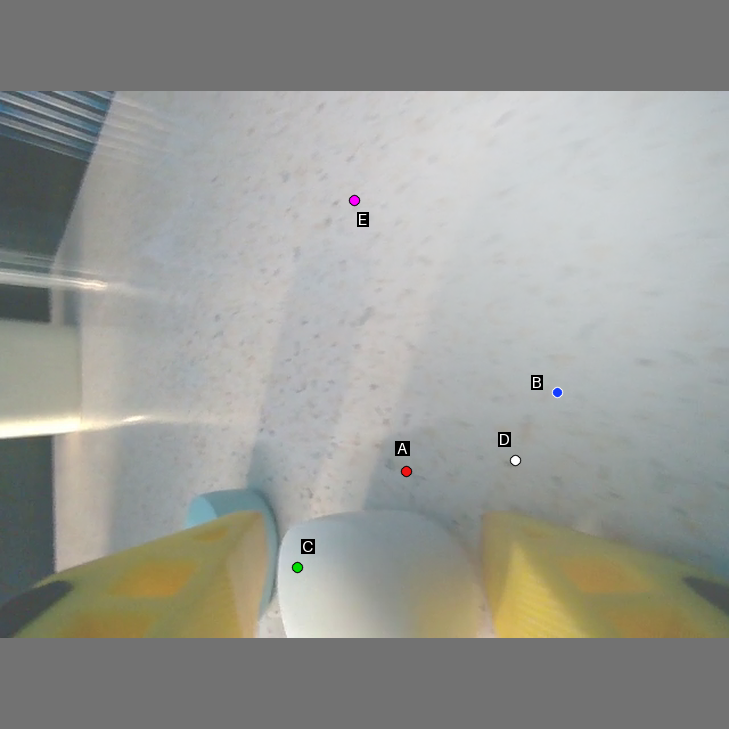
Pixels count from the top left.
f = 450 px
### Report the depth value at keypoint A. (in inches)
around 4.8 inches

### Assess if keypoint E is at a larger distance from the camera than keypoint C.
yes

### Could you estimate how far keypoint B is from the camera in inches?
around 3.6 inches

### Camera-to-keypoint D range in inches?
around 3.8 inches

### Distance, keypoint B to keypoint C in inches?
around 2.8 inches

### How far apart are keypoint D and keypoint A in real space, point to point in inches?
around 1.3 inches

